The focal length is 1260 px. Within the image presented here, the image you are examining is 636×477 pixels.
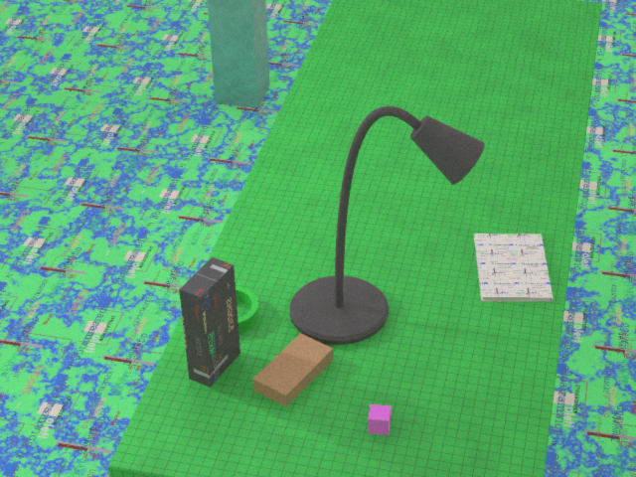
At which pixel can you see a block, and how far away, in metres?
(379, 419), 1.825 metres

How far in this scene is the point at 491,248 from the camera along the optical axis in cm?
216.7

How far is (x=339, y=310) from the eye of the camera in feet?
6.67

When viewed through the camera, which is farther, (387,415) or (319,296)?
(319,296)

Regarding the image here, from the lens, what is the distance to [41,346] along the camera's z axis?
3.33 meters

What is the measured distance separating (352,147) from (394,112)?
92 mm

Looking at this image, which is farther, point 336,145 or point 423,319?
point 336,145

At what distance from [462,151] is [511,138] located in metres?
0.70

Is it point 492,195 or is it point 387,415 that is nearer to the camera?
point 387,415

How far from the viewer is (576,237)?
366.5 centimetres

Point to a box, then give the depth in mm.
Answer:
(210,321), 1860 mm

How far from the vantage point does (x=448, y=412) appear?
1.88 meters

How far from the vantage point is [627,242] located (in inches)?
143.27

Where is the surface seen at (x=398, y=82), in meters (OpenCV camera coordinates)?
(0.169, -0.325, 2.624)

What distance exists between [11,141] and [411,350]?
2470mm

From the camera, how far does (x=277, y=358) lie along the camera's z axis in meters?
1.94

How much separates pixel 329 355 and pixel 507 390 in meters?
0.28

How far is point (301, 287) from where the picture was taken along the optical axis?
82.06 inches

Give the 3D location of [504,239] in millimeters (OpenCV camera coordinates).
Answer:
(324, 3, 2186)
